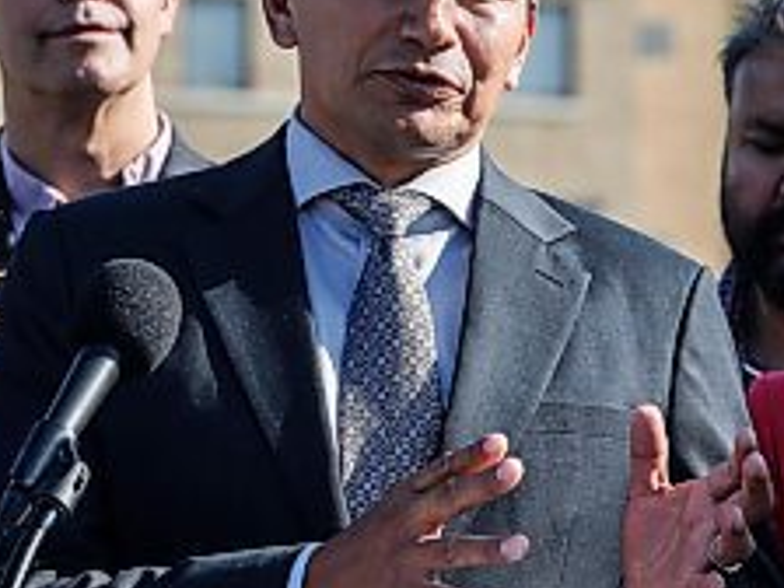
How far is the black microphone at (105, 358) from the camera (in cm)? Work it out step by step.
Edges: (154, 263), (51, 504)
True size parallel to the image plane ≈ 29.6 cm
Size in pixels = √((154 − 51)² + (504 − 263)²) = 262 px
Focal length ≈ 6310 px
Depth = focal length × true size ÷ size in pixels = 6310 × 29.6 ÷ 262 = 712.9 cm
